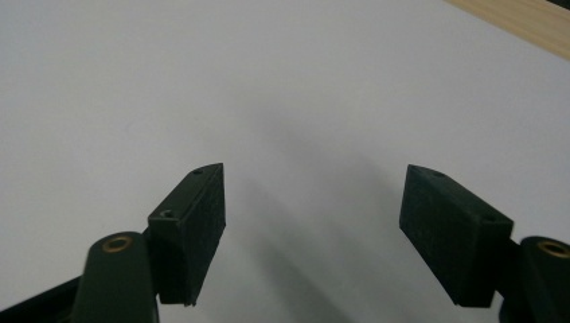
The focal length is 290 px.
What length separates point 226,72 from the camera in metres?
0.173

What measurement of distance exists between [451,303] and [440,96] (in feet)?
0.358

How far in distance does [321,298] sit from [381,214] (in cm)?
4.6

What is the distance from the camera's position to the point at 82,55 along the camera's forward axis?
177mm

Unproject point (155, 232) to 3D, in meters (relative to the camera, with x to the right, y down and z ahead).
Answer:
(-0.027, 0.015, 0.060)

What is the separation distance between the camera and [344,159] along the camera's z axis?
0.483ft

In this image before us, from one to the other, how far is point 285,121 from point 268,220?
5.4 centimetres

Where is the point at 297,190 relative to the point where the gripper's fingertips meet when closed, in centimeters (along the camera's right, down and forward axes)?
(-0.3, 0.7, 2.7)

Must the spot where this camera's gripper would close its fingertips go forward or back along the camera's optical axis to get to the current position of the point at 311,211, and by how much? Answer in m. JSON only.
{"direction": "forward", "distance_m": 0.022}

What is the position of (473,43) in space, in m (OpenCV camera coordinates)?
(0.122, -0.076, 0.187)

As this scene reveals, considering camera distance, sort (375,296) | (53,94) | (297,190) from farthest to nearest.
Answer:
(53,94) → (297,190) → (375,296)

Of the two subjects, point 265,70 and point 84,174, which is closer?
point 84,174

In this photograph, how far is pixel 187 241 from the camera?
2.44 inches

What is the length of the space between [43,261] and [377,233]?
14.4cm

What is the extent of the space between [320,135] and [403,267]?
73mm

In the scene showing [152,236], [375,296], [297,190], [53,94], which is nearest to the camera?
[152,236]

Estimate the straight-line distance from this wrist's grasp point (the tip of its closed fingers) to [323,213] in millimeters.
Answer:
30

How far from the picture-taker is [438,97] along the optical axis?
0.166 meters

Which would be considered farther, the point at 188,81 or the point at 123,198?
the point at 188,81

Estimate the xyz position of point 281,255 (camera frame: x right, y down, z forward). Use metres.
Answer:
(-0.001, 0.040, 0.126)

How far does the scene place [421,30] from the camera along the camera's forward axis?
0.192 metres

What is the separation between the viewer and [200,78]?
17.0cm

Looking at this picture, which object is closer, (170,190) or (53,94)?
(170,190)

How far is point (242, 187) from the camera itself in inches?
5.50

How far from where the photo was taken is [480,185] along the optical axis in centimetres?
14.2

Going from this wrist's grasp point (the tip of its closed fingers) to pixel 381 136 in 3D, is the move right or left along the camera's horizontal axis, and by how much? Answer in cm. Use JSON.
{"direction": "right", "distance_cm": 4.2}
